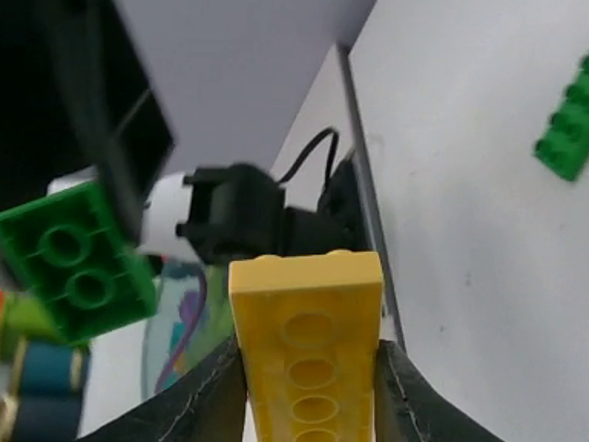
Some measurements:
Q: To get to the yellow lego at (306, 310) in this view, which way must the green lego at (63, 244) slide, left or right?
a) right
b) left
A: a) right
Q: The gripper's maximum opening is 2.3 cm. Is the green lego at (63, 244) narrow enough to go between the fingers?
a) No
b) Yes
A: a) No
